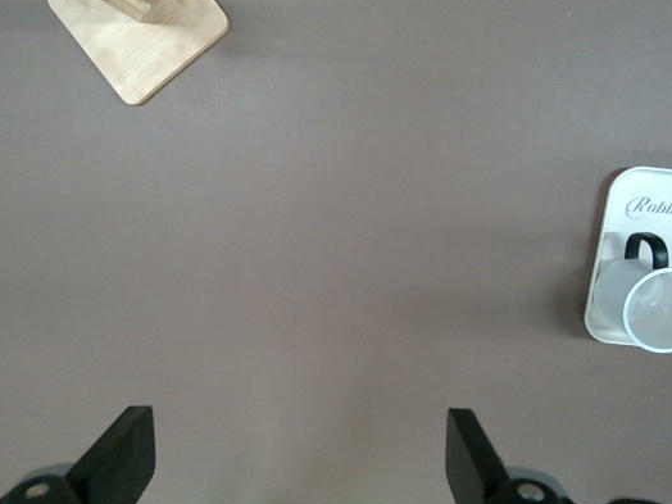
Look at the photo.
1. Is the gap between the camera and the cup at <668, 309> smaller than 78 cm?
yes
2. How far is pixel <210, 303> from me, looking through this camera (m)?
around 0.647 m
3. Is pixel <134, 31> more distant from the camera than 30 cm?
yes
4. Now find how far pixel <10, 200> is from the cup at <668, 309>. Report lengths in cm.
around 84.3 cm
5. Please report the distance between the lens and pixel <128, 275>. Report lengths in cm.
around 64.4 cm
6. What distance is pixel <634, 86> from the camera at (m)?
around 0.580 m
